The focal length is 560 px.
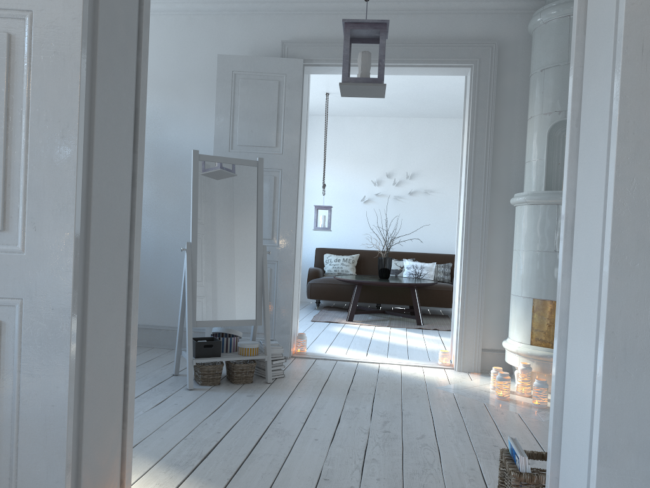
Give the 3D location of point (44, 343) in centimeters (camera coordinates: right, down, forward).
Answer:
(-71, 22, 142)

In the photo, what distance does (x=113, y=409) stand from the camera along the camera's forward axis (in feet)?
5.46

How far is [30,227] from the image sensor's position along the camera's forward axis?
1.41 metres

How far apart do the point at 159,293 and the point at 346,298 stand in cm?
327

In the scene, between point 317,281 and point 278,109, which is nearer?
point 278,109

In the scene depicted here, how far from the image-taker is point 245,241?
149 inches

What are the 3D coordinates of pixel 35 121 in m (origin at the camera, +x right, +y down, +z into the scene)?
(-0.72, -0.33, 1.41)

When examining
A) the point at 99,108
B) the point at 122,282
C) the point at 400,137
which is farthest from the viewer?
the point at 400,137

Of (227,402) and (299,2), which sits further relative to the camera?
(299,2)

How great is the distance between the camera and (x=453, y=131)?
8.20 m

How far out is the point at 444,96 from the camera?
705cm

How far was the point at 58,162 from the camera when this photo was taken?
1.41m

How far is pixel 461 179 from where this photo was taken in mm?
4567

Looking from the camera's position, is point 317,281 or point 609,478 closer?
point 609,478

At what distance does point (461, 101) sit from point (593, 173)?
6181 mm

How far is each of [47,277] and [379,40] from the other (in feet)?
6.43

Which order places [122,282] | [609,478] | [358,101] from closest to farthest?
[609,478], [122,282], [358,101]

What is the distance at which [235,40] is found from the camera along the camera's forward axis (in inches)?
178

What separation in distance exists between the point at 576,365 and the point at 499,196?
2994mm

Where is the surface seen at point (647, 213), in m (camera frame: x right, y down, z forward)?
(0.70, -0.09, 1.23)

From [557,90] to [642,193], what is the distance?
2800mm

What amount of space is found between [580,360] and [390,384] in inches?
96.4

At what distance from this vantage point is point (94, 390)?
1556 millimetres
